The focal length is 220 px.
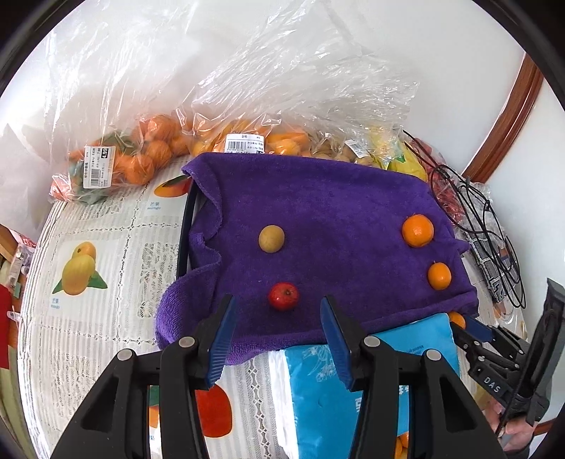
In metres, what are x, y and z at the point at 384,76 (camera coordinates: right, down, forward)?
(0.147, -0.235, 0.208)

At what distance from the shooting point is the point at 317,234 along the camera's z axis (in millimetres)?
232

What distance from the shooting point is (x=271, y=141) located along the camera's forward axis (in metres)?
0.241

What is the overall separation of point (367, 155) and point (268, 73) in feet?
0.584

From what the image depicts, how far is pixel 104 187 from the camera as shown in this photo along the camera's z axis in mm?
182

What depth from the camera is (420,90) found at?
271 mm

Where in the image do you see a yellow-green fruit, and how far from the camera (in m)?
(271, 238), 0.196 m

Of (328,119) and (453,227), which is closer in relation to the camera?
(328,119)

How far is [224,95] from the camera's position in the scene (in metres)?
0.205

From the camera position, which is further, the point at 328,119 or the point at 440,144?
the point at 440,144

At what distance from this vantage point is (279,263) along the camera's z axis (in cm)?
20.5

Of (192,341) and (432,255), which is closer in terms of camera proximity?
(192,341)

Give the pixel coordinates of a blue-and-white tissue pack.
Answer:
(327, 394)

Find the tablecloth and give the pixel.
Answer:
(88, 230)

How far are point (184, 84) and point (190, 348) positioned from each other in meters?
0.300

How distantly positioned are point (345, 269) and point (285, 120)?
189mm

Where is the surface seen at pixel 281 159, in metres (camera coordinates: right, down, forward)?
(0.003, -0.103, 0.248)

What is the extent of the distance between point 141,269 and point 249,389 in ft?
0.476

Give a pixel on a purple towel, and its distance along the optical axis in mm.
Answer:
(318,219), 244 mm

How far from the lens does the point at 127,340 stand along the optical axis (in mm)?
142

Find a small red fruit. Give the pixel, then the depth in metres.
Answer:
[283, 296], 0.170 metres

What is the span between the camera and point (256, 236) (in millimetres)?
217
